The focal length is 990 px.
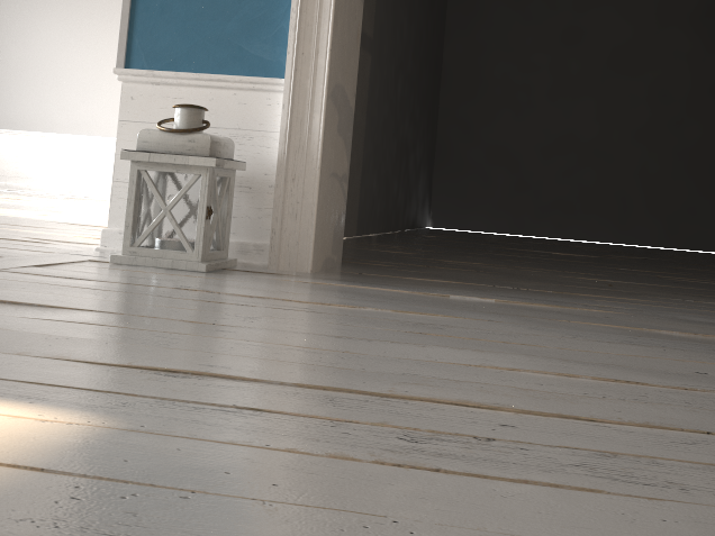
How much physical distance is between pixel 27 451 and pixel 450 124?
8.27 m

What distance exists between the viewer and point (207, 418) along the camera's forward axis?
1.12m

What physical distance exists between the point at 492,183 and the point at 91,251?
612 cm

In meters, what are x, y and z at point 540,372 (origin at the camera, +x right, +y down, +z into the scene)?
(0.29, 0.16, 1.58)

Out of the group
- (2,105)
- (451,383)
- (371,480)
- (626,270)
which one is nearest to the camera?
(371,480)

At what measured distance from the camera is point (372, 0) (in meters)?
5.69

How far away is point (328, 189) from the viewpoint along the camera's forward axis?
126 inches

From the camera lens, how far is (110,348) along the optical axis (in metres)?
1.49

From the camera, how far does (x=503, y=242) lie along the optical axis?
22.8ft

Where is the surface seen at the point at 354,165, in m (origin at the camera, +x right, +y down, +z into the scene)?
(-0.02, -0.58, 5.66)

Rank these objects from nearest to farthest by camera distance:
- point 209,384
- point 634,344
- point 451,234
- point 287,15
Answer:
1. point 209,384
2. point 634,344
3. point 287,15
4. point 451,234

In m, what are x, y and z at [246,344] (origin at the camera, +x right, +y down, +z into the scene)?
(-0.18, 0.12, 1.64)

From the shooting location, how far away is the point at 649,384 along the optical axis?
155cm

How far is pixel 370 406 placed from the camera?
1.24 m

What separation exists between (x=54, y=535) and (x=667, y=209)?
8.46m

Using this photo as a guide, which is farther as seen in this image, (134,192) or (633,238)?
(633,238)

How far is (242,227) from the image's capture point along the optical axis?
3.16 metres

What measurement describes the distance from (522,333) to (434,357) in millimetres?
475

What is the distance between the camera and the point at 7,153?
9879mm

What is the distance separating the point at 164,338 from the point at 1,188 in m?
8.91

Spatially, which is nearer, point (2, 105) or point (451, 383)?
point (451, 383)

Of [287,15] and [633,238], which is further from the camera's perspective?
[633,238]

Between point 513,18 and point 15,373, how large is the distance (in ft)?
26.6
